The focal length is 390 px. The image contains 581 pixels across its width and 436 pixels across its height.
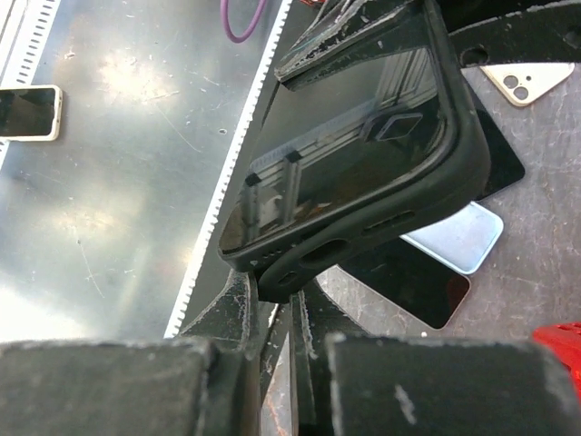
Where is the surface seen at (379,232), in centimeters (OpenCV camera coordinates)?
(2.2, 0.4, 9.9)

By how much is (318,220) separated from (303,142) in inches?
1.68

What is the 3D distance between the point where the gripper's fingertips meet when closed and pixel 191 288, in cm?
38.5

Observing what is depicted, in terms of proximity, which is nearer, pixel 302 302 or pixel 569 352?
pixel 302 302

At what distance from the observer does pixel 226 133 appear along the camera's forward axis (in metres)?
0.51

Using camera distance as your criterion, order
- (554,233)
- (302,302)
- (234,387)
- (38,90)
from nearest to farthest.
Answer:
(234,387) < (302,302) < (554,233) < (38,90)

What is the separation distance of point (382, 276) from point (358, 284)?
3.2 centimetres

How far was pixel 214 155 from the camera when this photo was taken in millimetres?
515

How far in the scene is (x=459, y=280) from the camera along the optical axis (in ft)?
1.46

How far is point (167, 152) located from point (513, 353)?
53.6cm

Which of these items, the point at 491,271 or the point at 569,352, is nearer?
the point at 569,352

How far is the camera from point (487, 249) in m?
0.44

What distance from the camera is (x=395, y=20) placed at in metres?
0.13

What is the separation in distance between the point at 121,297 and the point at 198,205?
6.48 inches

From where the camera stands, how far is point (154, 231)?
0.52m

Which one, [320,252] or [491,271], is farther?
[491,271]

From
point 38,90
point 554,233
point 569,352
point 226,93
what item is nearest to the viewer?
point 569,352

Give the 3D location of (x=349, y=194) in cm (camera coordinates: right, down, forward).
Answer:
(1.5, -0.6, 9.9)

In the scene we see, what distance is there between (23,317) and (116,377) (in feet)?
2.12

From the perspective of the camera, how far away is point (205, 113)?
52.2 centimetres

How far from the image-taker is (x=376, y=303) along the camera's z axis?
0.47 metres

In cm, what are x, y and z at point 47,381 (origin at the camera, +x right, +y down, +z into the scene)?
(-2.1, 1.4, 3.2)

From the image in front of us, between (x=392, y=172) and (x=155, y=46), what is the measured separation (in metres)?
0.55

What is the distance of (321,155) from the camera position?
120mm

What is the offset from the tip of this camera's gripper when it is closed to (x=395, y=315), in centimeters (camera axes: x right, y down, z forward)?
(12.8, 9.7, 31.3)

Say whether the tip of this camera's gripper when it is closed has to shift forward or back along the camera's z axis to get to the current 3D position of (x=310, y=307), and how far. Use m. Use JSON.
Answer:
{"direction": "back", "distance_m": 0.055}

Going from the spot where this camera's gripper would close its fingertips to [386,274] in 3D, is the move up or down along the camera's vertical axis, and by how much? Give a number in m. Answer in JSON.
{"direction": "down", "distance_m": 0.048}
